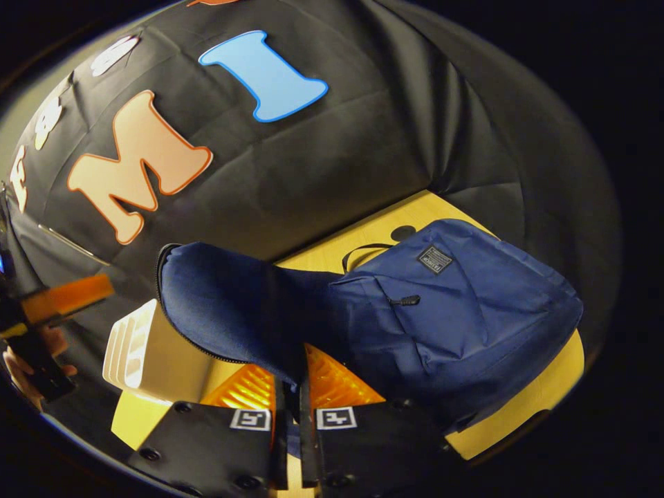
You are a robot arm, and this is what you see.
- Where along the depth axis is point [192, 241], counting from the camera? Answer in centimeters.
- Around 46 centimeters
- camera distance: point [308, 376] less than point [275, 128]?
- Yep
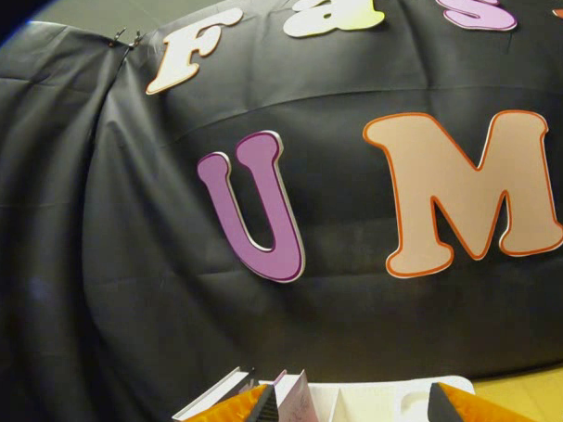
- Where along the depth axis is point [145, 288], counting from the camera? Answer in centimeters.
- Around 65 centimeters
- camera distance: point [543, 325] less than point [288, 336]?
- Yep
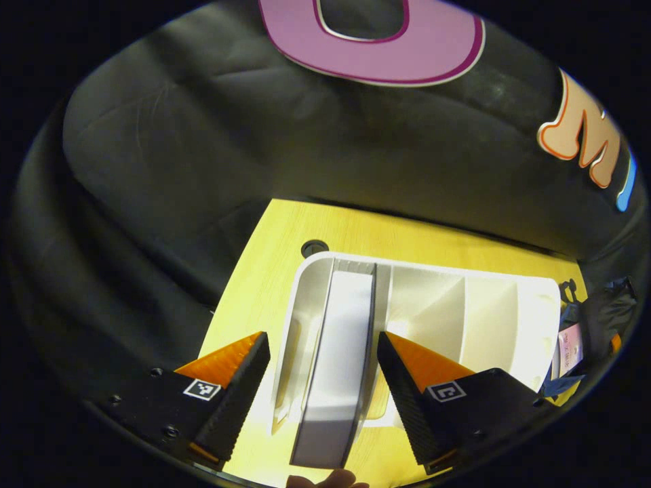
- Where along the depth axis is point [441, 360], counting from the camera? Answer in centimeters.
- Around 9 centimeters
- camera distance: point [502, 236] less than point [369, 127]?
- Nope
